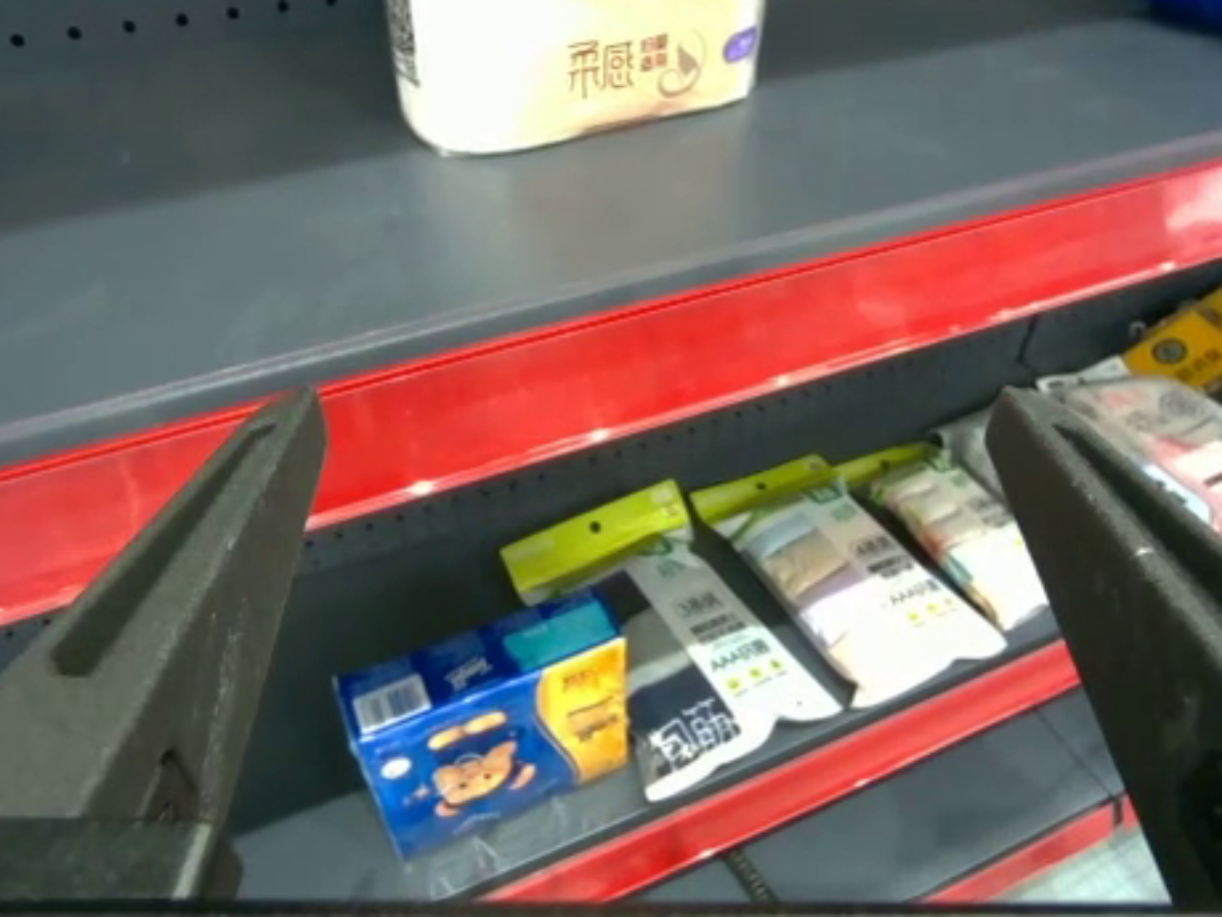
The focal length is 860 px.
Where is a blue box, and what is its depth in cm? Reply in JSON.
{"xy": [482, 718], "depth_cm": 48.8}
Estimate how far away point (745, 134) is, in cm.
35.9
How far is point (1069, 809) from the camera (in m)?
0.964
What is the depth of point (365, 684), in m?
0.489
